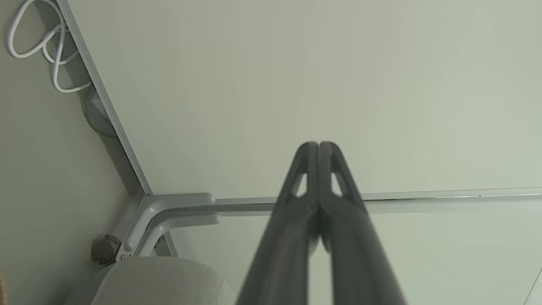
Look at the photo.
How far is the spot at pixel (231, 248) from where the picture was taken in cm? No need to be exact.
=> 112 cm
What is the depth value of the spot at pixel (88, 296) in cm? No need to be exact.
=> 70 cm
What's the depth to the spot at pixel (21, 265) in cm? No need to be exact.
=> 69 cm
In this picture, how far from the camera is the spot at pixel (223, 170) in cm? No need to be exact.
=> 91 cm
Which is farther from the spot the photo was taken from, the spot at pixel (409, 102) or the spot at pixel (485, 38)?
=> the spot at pixel (409, 102)
